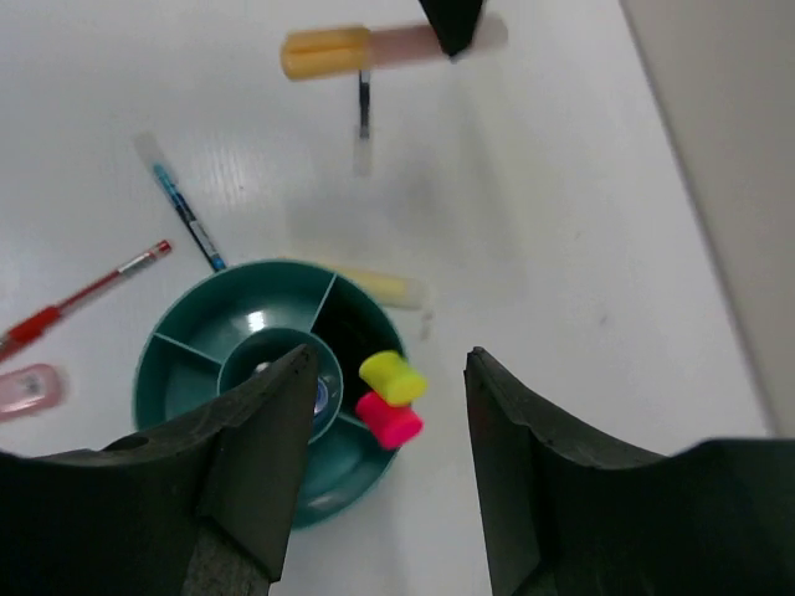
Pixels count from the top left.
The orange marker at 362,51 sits 16.7 centimeters from the gripper's fingertips.
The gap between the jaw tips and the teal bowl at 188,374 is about 19.4 centimeters.
